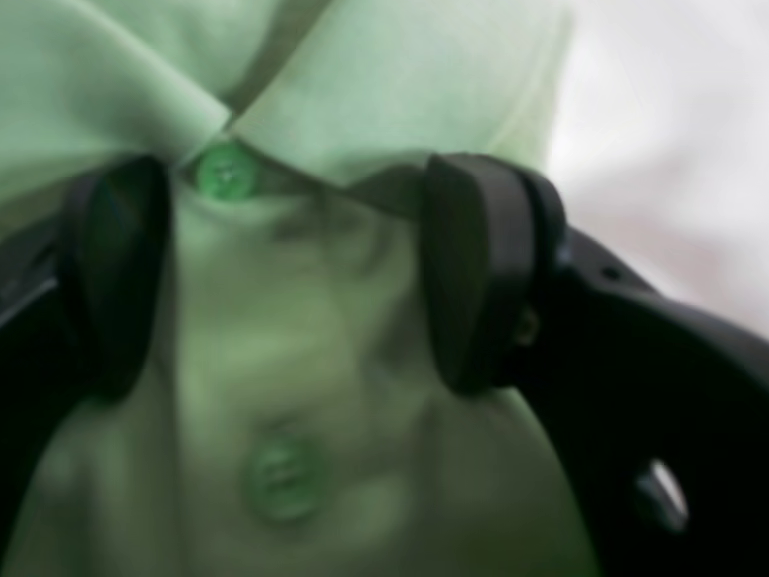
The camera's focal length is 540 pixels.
Do you know how wide the green button seen at [227, 165] is? [centimeters] A rough figure will do. Say it as you would aloud. one centimetre
Give the depth of the shirt seen at [258, 13] relative to the camera. [centimeters] A rough figure will do. Say it as you would aloud. eleven centimetres
Next, the distance between the green button seen at [227, 165] and the shirt seen at [258, 13]. [centimeters] A rough figure will do. Say it as you would aloud. three centimetres
